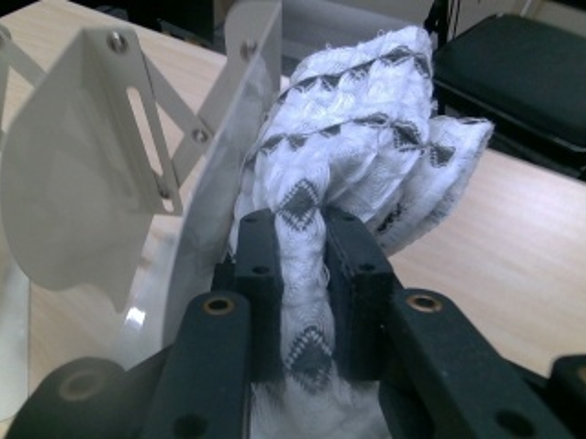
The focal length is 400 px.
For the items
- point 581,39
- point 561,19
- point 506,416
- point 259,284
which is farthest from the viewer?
point 561,19

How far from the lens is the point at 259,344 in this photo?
0.252ft

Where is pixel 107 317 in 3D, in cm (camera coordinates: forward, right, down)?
(24.7, -12.0, 6.3)

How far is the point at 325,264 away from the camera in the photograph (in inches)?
3.56

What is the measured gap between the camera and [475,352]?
59mm

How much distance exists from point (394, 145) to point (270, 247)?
4.9 cm

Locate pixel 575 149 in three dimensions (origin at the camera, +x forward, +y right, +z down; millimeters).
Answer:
(774, 520, -130)

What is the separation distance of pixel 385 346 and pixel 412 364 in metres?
0.015

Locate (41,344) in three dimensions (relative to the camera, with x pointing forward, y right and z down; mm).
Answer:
(233, -156, 78)

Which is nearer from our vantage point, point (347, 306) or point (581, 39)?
point (347, 306)

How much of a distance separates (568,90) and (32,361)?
3.264 ft

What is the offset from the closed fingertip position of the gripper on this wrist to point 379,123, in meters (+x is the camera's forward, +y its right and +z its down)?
(0.001, 0.024, -0.033)

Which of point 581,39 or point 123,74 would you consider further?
point 581,39

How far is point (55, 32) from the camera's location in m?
0.474

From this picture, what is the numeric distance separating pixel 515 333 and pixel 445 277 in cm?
5.1

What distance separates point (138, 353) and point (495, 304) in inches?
8.99

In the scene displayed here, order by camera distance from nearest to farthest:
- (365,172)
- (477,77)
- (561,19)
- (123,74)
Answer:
(365,172), (123,74), (477,77), (561,19)

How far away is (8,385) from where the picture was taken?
21.7cm

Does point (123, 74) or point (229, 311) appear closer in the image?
point (229, 311)

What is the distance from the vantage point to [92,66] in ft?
0.547

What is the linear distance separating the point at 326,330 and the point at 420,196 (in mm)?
65

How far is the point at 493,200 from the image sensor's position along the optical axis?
324 millimetres

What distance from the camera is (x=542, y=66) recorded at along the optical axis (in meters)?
0.886

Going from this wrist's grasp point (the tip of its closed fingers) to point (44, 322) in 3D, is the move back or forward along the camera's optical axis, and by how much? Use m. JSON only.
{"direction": "forward", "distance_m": 0.129}

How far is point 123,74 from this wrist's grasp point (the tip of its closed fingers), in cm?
12.4

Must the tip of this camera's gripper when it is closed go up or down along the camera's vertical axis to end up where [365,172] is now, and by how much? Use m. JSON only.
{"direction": "up", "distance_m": 0.018}

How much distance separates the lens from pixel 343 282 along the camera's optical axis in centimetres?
8.0
